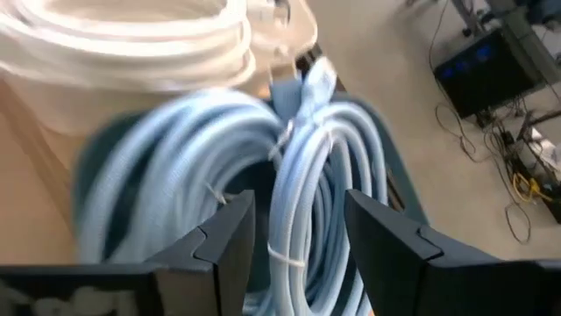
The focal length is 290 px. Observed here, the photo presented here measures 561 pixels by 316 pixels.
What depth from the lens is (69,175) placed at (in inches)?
6.97

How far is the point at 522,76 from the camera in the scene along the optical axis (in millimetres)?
1989

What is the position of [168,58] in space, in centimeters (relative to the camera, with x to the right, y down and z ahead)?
(-5.3, -4.8, 13.7)

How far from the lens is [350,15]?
2134 millimetres

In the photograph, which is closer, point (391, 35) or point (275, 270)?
point (275, 270)

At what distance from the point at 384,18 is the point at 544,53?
45.63 inches

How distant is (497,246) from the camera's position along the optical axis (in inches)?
77.40

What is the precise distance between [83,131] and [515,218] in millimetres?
2885

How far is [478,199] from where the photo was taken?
2.068 meters

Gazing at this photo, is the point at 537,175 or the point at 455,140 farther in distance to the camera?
the point at 537,175

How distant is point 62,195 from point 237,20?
0.149 m

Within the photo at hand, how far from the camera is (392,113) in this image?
1.945 m

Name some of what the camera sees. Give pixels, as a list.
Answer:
- coiled light-blue cables (301, 190)

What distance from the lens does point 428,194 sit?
1819mm

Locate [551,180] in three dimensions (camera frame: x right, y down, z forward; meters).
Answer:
(2.374, 0.206, 2.456)

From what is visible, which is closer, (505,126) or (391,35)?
(391,35)

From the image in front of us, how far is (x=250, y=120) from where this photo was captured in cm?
14.7

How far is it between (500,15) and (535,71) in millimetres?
538
